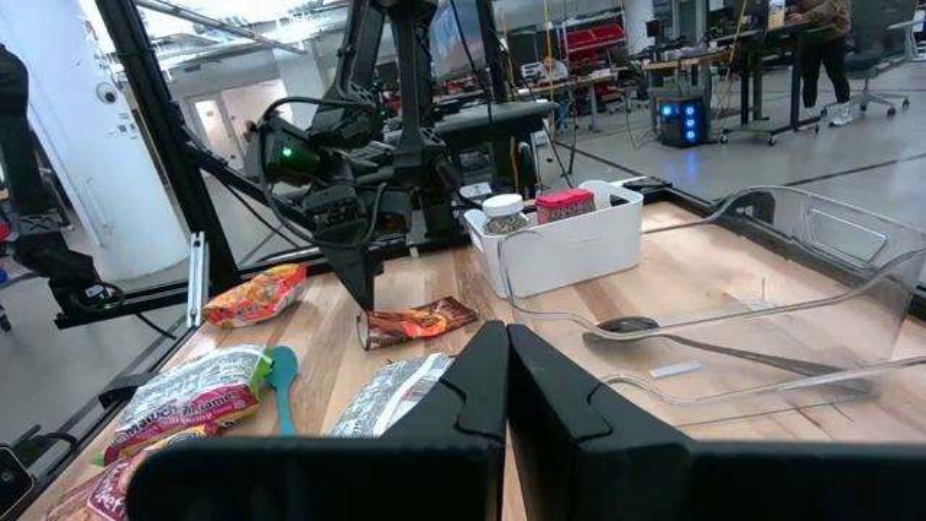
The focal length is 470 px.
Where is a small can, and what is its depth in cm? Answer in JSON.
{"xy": [567, 203], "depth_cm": 58.2}
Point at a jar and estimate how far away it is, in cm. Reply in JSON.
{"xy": [502, 207], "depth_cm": 51.7}
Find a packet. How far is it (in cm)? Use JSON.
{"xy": [252, 303], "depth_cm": 61.2}
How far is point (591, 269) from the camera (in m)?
0.55
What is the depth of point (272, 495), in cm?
3.4
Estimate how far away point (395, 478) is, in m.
0.03
